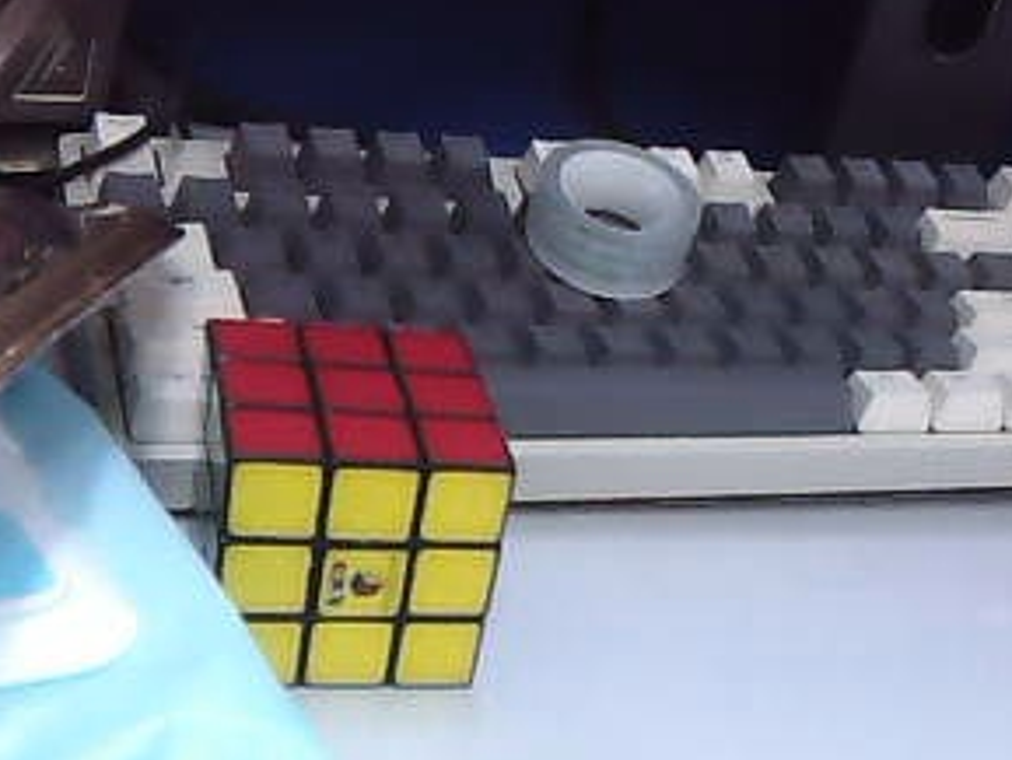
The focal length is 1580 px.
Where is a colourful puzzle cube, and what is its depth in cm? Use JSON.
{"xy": [362, 450], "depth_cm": 30.0}
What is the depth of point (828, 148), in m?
0.562
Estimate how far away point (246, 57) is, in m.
0.549
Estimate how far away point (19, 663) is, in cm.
25.7
